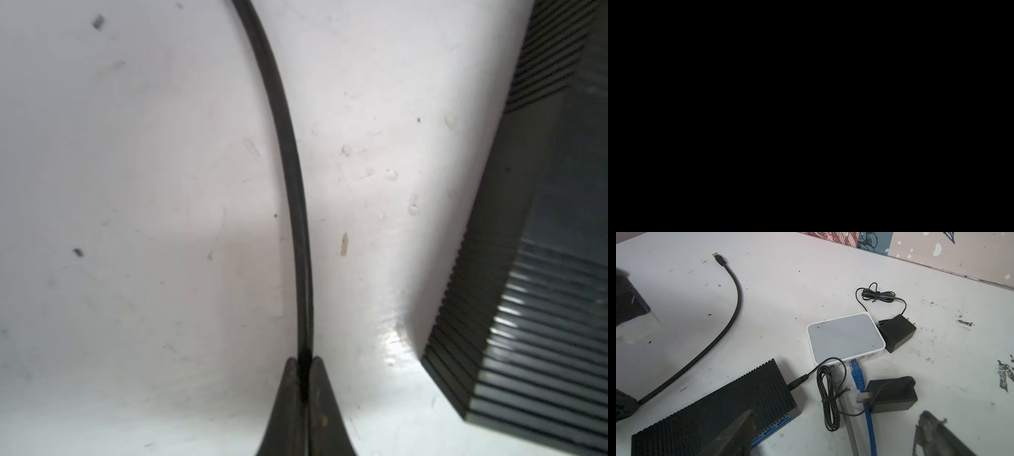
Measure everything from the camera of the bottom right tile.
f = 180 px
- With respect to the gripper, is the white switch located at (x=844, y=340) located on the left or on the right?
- That's right.
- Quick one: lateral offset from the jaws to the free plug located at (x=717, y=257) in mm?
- It's 257 mm left.
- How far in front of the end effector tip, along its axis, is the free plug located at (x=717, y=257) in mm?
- 347 mm along the approach axis.
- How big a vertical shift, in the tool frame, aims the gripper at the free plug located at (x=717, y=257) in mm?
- 22 mm up in the tool frame.
